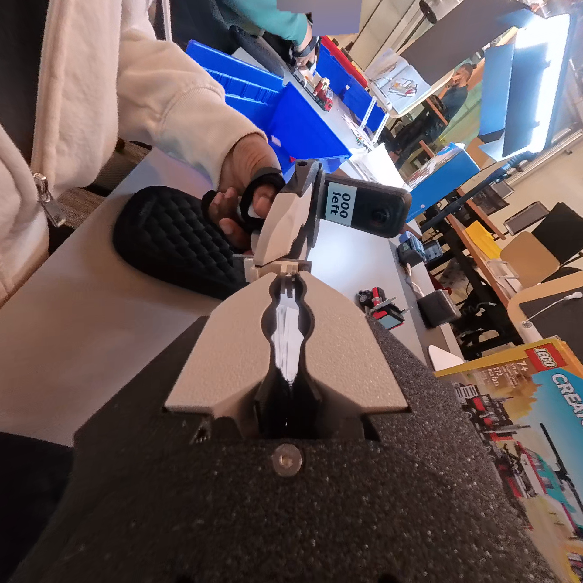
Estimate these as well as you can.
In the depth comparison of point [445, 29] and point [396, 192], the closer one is point [396, 192].
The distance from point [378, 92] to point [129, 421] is 1.350m.
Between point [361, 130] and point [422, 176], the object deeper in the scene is point [361, 130].
